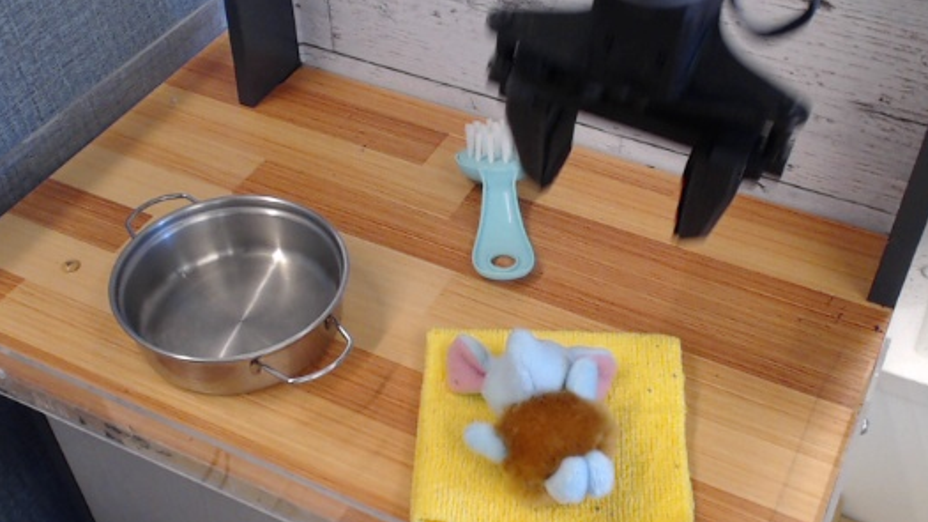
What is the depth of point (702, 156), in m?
0.334
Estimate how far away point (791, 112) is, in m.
0.319
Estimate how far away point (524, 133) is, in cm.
36.2
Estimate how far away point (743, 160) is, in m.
0.329
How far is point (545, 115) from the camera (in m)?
0.350
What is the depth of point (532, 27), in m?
0.339
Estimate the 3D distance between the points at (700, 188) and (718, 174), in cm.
1.0
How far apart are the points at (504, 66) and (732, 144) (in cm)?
7.9
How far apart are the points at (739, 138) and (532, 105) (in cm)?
6.7
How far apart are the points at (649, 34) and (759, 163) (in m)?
0.060
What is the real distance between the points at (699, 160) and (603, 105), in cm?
3.7
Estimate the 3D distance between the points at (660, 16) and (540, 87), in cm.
5.7
